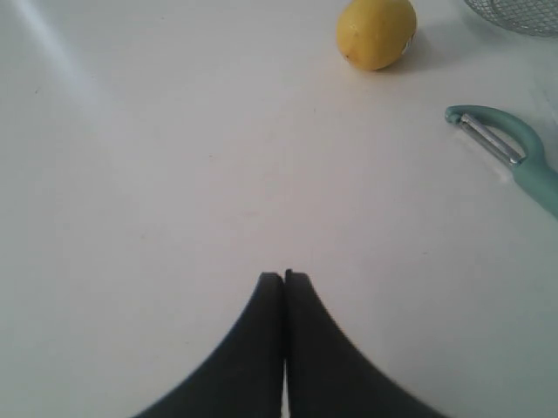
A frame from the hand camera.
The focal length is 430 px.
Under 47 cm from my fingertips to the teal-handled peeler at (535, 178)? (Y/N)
Y
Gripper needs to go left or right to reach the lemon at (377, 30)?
Right
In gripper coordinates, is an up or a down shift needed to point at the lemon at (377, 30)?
Up
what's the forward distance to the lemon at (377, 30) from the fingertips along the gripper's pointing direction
9.0 in
